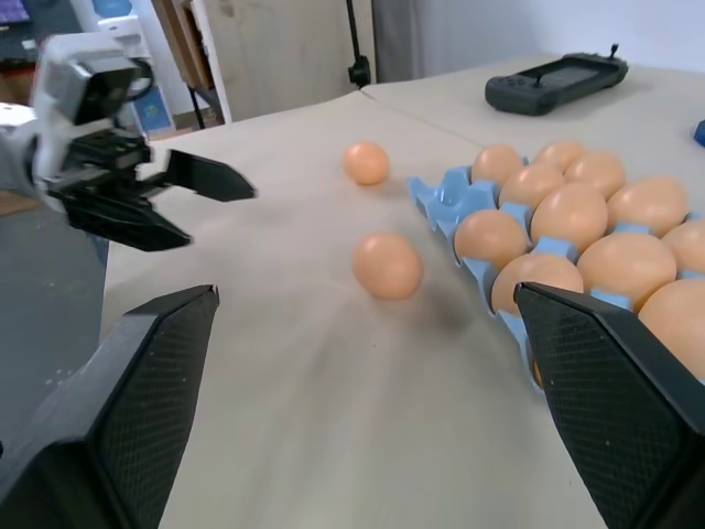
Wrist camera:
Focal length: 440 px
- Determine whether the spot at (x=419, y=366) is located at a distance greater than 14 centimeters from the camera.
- Yes.
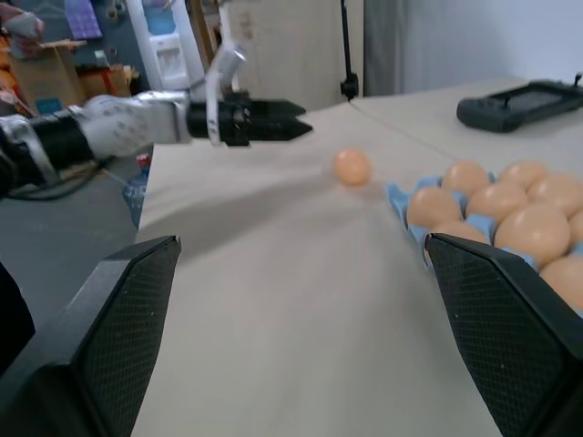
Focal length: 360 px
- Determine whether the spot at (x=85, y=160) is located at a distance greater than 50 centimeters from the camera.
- No.
